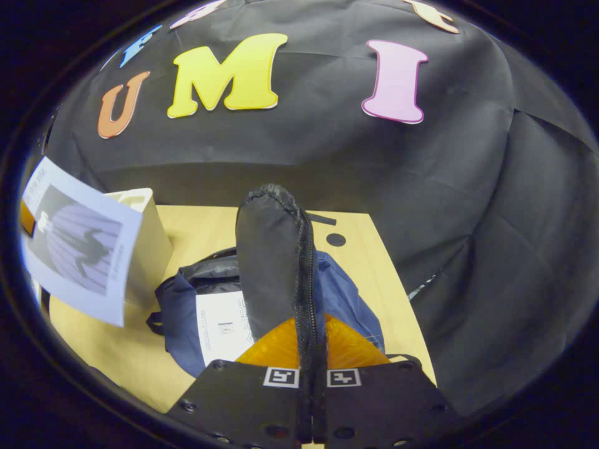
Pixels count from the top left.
Estimate the real-world distance between the point at (449,244) and the point at (469,166). A rough figure will do.

about 38 cm

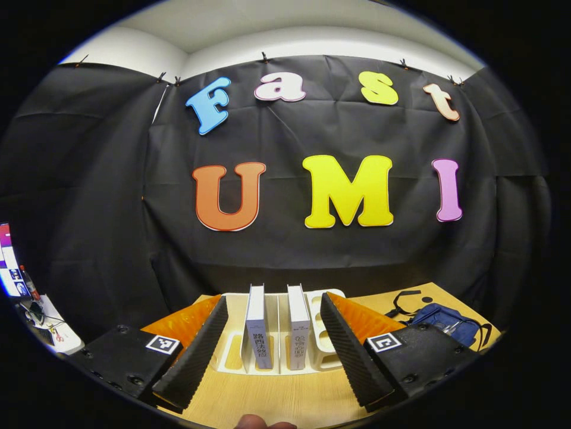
Estimate the real-world distance between the point at (339,189) and the point at (401,177). A rough figure will do.

about 25 cm

